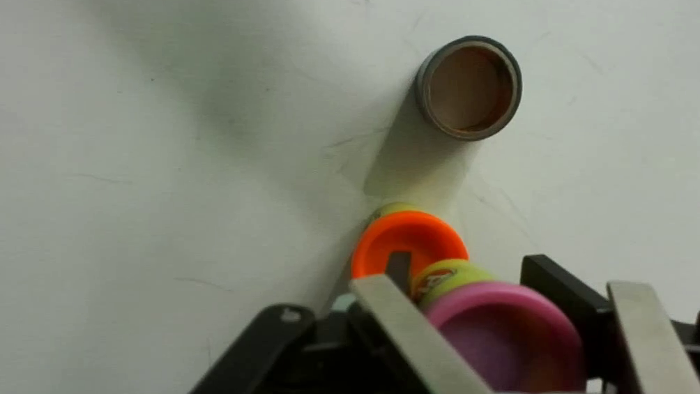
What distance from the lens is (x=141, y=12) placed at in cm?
25.1

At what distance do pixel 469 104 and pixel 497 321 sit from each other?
0.152m

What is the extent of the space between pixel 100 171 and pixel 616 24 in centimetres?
26.8

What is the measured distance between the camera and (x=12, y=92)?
260 mm

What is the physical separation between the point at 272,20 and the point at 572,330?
197 mm

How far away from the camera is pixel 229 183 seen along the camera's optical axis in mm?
268

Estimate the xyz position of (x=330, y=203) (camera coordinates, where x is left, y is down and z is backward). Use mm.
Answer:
(10, 4, -269)

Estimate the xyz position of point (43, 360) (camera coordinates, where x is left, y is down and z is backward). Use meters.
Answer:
(0.169, 0.091, -0.290)

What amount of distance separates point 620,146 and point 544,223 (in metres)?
0.056

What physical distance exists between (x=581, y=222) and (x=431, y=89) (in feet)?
0.355

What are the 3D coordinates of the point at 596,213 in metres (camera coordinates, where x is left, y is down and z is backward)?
(-0.132, 0.009, -0.268)

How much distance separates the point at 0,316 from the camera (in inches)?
11.20

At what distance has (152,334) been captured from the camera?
285 mm

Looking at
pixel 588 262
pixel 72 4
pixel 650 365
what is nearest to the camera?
pixel 650 365

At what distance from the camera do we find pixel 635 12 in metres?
0.246

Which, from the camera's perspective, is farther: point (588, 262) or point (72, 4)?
point (588, 262)

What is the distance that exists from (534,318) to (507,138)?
0.154m

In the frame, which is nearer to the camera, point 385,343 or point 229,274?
point 385,343

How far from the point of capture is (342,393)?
11.4 cm

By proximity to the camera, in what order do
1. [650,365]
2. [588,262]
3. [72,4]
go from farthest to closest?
[588,262], [72,4], [650,365]

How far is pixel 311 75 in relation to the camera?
25.6cm

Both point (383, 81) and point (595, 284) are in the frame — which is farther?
point (595, 284)

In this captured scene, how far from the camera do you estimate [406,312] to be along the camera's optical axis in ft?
0.349
